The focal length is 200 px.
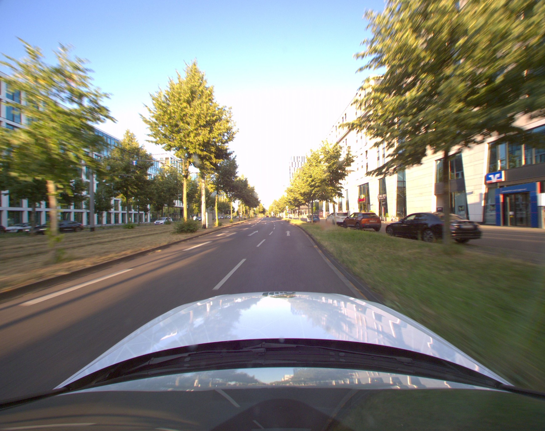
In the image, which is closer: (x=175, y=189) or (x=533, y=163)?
(x=533, y=163)

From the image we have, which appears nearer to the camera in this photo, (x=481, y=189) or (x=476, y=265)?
(x=476, y=265)

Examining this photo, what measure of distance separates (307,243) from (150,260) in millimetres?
7364

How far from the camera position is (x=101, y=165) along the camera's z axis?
6638 millimetres

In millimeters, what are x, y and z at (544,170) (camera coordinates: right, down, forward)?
(18099, -2923, 13781)

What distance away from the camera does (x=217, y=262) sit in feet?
21.9

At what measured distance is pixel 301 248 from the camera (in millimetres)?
9479

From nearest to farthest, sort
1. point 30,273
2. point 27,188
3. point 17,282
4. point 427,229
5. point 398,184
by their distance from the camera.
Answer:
point 17,282, point 30,273, point 427,229, point 27,188, point 398,184

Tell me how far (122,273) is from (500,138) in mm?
10227

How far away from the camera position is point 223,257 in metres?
7.68

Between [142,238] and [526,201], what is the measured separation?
27.5 meters

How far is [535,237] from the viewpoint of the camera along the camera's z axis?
9.89 metres

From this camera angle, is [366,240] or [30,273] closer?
[30,273]

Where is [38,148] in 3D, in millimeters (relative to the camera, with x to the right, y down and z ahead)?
(-6195, -1694, 5309)

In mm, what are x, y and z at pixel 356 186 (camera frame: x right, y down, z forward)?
(16726, -5781, 42347)

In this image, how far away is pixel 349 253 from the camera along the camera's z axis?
7.12 meters

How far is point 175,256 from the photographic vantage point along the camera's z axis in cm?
777

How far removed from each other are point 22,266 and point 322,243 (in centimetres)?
1004

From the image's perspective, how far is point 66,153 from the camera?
5885mm

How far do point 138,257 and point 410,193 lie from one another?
97.7 feet

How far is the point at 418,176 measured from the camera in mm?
25070

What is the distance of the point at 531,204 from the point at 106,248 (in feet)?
84.4

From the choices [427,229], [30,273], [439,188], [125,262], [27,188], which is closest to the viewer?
[30,273]
